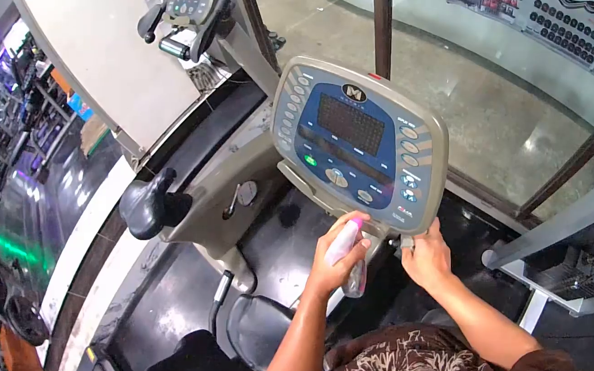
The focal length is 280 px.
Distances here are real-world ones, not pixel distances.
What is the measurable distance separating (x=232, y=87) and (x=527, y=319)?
2493 millimetres

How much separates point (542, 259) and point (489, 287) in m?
0.444

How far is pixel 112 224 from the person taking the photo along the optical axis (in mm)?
1850

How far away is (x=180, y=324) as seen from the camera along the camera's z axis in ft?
5.481

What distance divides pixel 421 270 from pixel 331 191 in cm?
22.6

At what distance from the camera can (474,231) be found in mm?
1361

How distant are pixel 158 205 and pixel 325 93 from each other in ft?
3.111

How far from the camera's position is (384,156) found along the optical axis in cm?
40.8

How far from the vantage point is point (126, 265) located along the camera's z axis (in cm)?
197.9

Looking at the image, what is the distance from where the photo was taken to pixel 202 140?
6.106ft

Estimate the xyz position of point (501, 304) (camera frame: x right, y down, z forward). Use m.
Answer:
(1.162, 0.742, 1.223)

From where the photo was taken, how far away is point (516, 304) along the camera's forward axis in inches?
45.14

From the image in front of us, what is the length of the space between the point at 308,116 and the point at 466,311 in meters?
0.441

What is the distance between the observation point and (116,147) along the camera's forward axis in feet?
6.549

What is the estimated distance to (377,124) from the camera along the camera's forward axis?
0.390 metres

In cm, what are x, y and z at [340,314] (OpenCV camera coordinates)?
(19.7, 66.3, 132.2)

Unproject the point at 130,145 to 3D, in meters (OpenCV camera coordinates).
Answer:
(-1.186, -0.259, 1.701)

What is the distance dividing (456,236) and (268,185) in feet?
3.739
